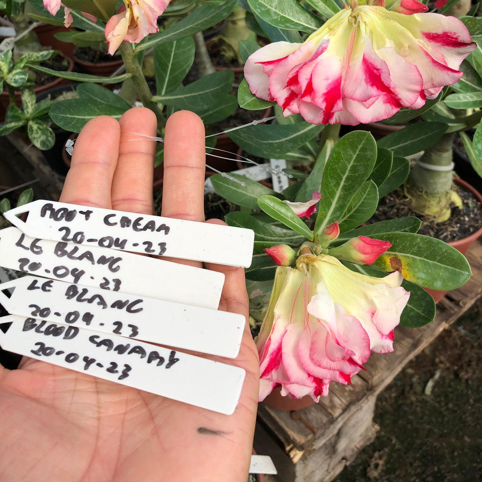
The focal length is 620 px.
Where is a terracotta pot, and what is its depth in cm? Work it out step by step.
Location: (286, 401)
Opposite edges: (263, 399), (314, 404)
Apparent size = √((314 − 263)² + (404 − 399)²) = 51 px
Actual size ≈ 3.0 cm
Distance = focal length × actual size ÷ apparent size = 620 × 3.0 ÷ 51 = 36.5 cm
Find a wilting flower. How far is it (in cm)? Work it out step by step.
Location: (362, 63)
Opposite edges: (250, 87), (474, 44)
Apparent size = √((474 − 250)² + (87 − 44)²) = 228 px
Actual size ≈ 9.4 cm
Distance = focal length × actual size ÷ apparent size = 620 × 9.4 ÷ 228 = 25.6 cm
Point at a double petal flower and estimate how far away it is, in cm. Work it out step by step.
Location: (325, 325)
Opposite edges: (260, 380), (396, 272)
Apparent size = √((396 − 260)² + (380 − 272)²) = 174 px
Actual size ≈ 7.4 cm
Distance = focal length × actual size ÷ apparent size = 620 × 7.4 ÷ 174 = 26.4 cm
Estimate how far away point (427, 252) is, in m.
0.279
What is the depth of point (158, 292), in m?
0.301
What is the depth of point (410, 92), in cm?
25.6
